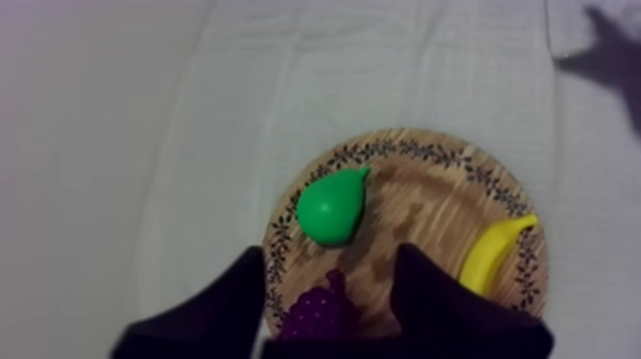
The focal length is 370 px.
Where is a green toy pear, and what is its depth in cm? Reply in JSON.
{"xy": [330, 202], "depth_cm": 36.9}
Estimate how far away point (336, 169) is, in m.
0.43
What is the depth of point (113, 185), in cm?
48.8
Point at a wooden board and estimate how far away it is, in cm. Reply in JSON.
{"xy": [442, 190], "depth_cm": 38.3}
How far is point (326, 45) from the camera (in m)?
0.48
